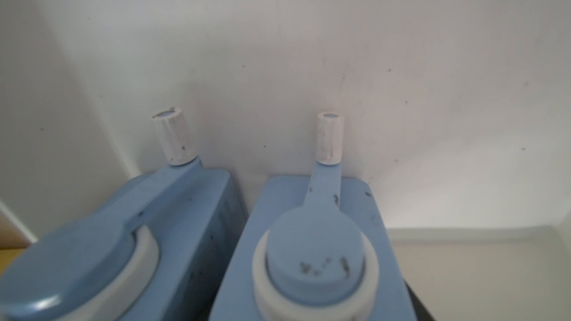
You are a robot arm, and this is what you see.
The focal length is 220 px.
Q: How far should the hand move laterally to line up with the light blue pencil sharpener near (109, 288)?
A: left by 53 mm
